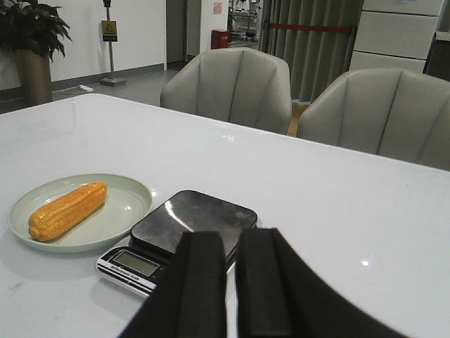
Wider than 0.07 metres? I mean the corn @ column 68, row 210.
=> no
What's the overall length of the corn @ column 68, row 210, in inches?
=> Maybe 4.9 inches.
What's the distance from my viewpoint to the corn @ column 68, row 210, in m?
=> Its depth is about 0.482 metres.
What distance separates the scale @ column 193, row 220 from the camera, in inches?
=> About 19.0 inches from the camera.
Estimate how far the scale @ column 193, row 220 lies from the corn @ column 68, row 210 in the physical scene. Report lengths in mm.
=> 173 millimetres or so.
